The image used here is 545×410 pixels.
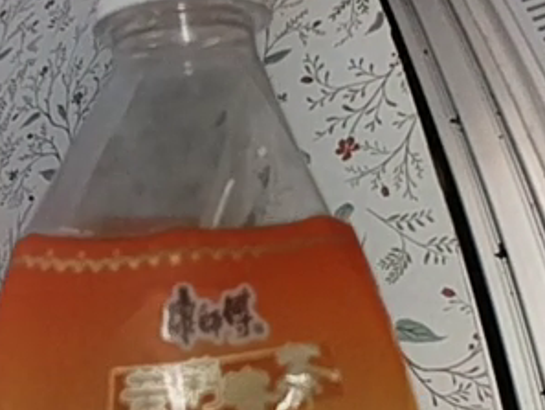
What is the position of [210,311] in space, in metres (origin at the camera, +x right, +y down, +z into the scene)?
(-0.006, 0.011, 0.062)

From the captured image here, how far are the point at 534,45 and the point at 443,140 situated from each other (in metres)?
0.105

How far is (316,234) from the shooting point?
0.072 m

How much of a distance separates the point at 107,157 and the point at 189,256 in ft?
0.070

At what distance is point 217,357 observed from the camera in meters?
0.060

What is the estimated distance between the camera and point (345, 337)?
0.064 m

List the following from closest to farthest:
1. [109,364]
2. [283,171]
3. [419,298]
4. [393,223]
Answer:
[109,364] → [283,171] → [419,298] → [393,223]

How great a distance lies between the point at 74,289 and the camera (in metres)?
0.063

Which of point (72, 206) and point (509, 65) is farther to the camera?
point (509, 65)

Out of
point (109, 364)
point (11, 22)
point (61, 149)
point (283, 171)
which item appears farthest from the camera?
point (11, 22)

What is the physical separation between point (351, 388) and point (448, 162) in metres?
0.404

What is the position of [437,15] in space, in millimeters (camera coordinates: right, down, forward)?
(134, -152, 478)

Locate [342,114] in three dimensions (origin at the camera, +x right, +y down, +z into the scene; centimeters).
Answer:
(5.4, -6.9, 47.5)

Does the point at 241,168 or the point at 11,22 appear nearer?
the point at 241,168

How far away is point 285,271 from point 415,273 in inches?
13.56

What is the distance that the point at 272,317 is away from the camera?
63 millimetres

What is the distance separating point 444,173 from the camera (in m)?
0.443

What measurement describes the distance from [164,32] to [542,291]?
32.9cm

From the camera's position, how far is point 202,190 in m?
0.073

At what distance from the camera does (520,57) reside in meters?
0.428

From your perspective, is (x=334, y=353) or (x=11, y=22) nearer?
(x=334, y=353)

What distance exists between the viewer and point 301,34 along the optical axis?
1.744ft
